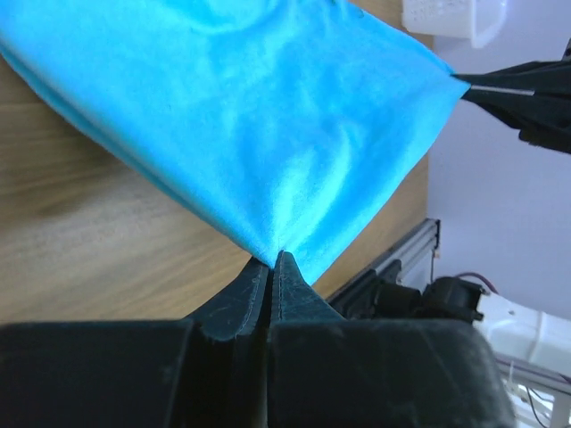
**Question:** Camera-wise, pixel (448, 297) or pixel (437, 153), which is closer? Answer in a sentence.
**Answer:** Pixel (448, 297) is the nearer one.

**Question:** Camera-wise, pixel (228, 310) or pixel (404, 40), which is closer? Answer in a sentence.
**Answer:** Pixel (228, 310) is the nearer one.

**Question:** Camera-wise, pixel (528, 191) or pixel (354, 382), which is closer? Answer in a sentence.
**Answer:** Pixel (354, 382) is the nearer one.

**Question:** Tell me the distance between pixel (448, 297) and pixel (354, 382). Give it in cm. Tell me briefly.
**Answer:** ~49.1 cm

**Question:** how far away is pixel (53, 49) from pixel (228, 310)
Give it in cm. Tell me briefly.
**Answer:** Looks like 16.4 cm.

